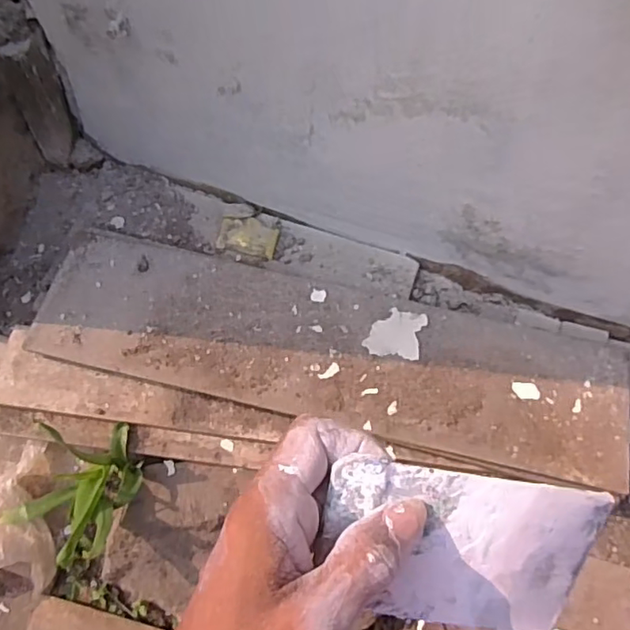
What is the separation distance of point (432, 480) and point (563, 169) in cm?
38.8

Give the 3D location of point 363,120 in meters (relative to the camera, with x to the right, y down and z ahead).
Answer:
(0.040, -0.171, 0.546)

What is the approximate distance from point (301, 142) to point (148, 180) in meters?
0.218

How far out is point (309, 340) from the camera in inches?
23.50

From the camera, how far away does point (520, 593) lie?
0.243m

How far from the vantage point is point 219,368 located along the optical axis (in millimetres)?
574

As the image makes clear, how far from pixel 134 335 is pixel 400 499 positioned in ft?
1.395

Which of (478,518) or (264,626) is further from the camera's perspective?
(478,518)

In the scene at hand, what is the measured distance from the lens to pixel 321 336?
60.0 centimetres

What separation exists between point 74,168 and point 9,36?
0.166 metres

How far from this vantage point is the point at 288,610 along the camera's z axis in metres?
0.187

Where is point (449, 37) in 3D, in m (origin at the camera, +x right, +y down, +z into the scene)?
(0.096, -0.202, 0.463)

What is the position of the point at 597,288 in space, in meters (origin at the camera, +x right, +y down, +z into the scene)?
(0.284, -0.023, 0.632)

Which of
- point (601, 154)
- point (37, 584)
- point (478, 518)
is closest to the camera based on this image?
point (478, 518)

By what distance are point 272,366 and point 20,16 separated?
40.9 cm

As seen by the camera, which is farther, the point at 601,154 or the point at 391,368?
the point at 391,368

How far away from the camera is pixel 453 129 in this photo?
525mm

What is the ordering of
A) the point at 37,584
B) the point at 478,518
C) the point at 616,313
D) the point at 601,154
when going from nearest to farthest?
the point at 478,518 < the point at 601,154 < the point at 37,584 < the point at 616,313

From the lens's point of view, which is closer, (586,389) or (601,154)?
(601,154)

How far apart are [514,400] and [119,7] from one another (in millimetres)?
512

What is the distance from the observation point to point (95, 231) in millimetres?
665

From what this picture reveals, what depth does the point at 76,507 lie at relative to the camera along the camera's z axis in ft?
1.683

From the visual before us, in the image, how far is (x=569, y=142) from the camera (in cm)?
50.3
